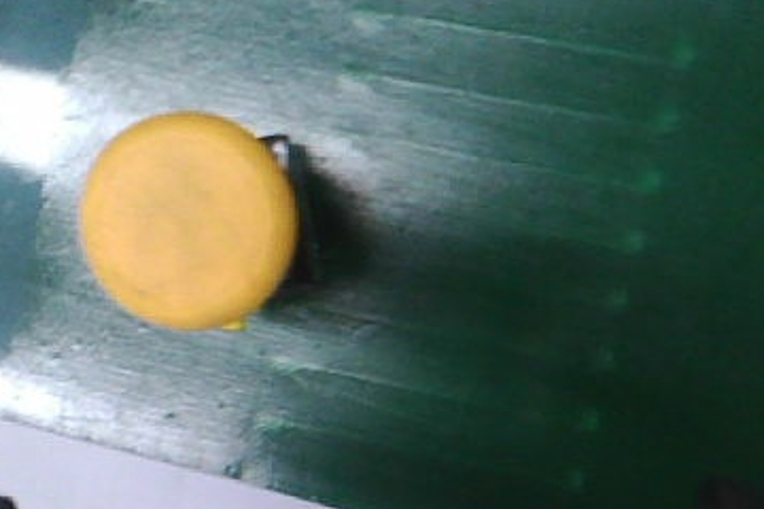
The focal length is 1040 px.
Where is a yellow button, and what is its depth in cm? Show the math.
Location: (194, 221)
Edges: (198, 113), (198, 329)
Size in the image = 329 − 113 = 216 px
Physical size ≈ 3.7 cm
Depth = focal length × physical size ÷ size in the image = 1040 × 3.7 ÷ 216 = 17.8 cm
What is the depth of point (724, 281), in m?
0.246
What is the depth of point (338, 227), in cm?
25.1
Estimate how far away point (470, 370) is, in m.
0.250
